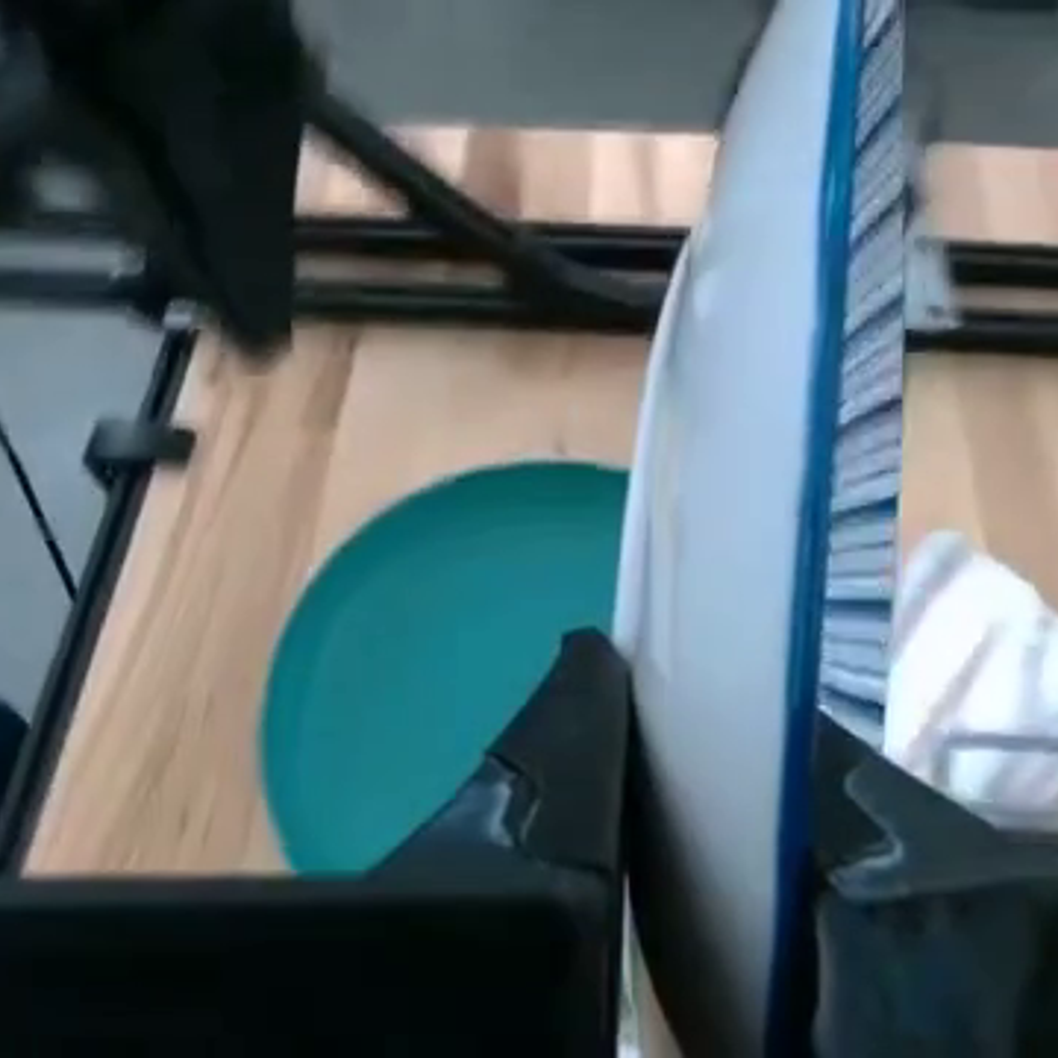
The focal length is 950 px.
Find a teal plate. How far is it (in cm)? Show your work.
Location: (442, 603)
Opposite edges: (271, 807), (584, 464)
Apparent size = √((584 - 271)² + (807 - 464)²) = 464 px
Physical size ≈ 21.6 cm
Depth = focal length × physical size / apparent size = 950 × 21.6 / 464 = 44.2 cm
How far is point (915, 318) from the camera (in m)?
0.548
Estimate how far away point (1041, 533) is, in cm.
50.2
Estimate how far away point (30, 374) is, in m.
1.532
